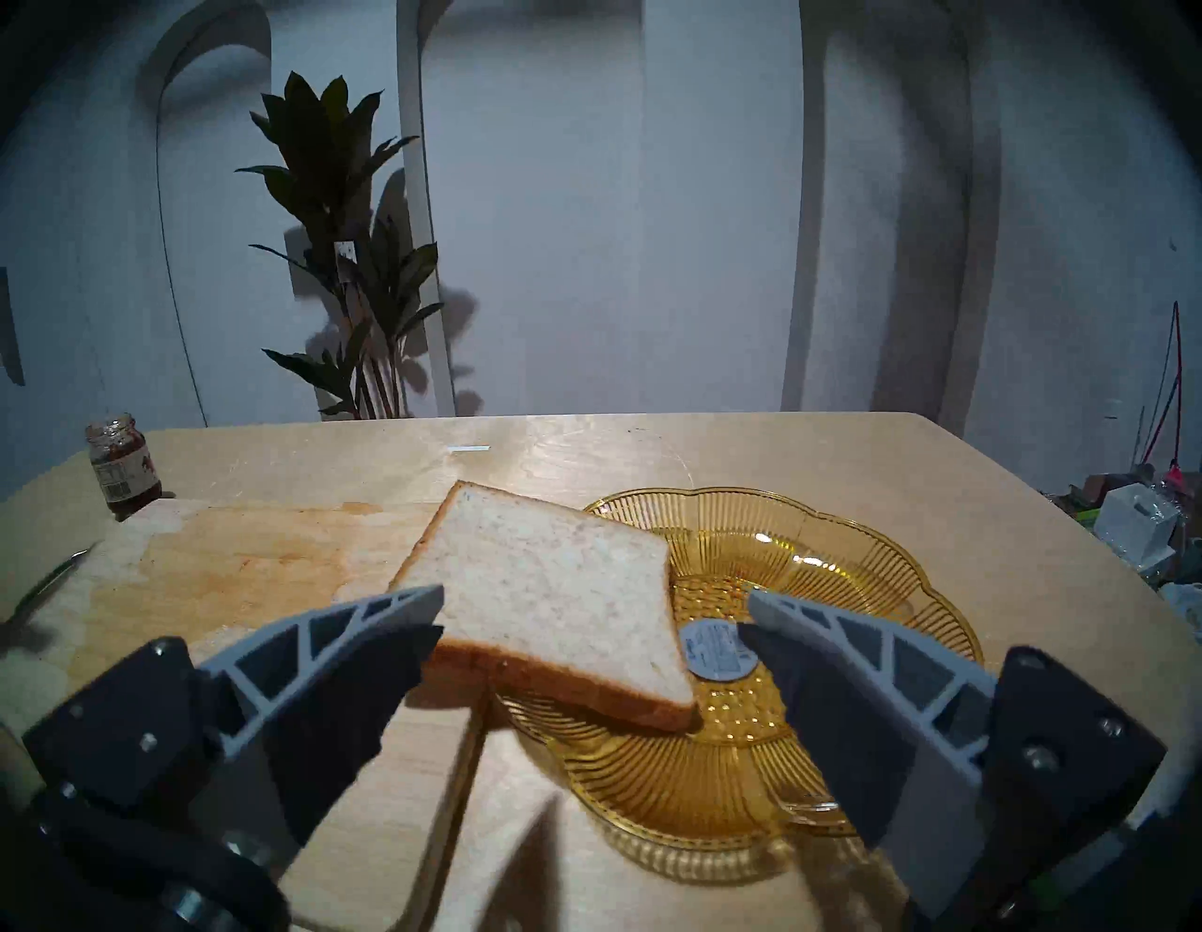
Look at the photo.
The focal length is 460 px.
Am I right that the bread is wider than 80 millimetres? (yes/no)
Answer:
Yes
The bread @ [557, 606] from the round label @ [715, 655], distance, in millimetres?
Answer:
81 millimetres
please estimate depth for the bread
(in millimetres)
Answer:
199 millimetres
